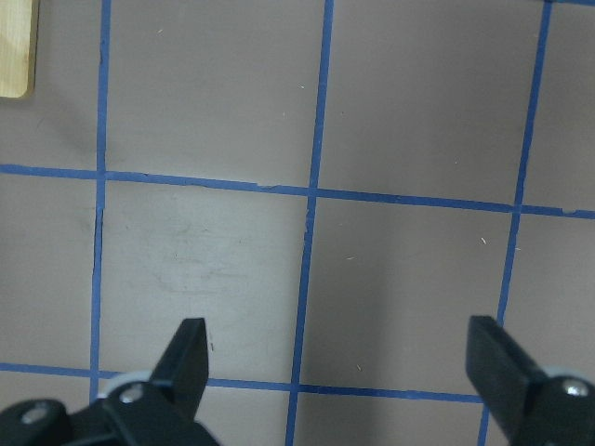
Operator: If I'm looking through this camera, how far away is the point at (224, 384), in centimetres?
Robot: Approx. 52.0 cm
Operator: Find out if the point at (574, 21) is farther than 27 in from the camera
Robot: No
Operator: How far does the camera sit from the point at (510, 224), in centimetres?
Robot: Approx. 50.5 cm
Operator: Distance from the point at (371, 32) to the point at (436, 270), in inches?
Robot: Approx. 11.0 in
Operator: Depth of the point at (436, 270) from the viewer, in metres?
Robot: Approx. 0.509 m
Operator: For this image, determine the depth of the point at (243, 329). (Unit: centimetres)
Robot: Approx. 51.1 cm
